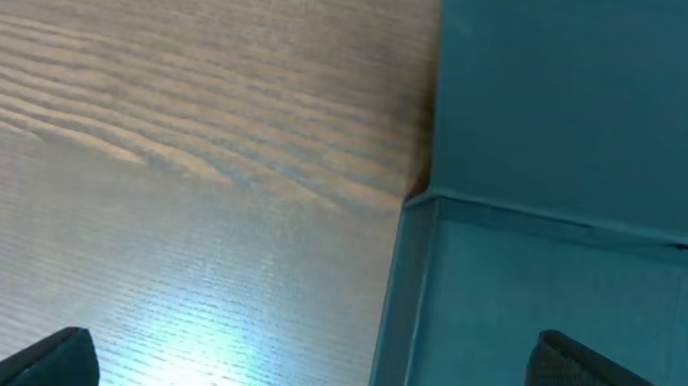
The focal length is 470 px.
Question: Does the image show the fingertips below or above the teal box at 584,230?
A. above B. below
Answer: B

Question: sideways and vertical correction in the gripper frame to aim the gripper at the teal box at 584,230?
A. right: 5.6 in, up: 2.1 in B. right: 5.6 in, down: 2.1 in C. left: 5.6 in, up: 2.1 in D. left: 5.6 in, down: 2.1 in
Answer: B

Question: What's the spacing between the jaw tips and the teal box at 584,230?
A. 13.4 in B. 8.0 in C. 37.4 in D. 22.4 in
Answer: B

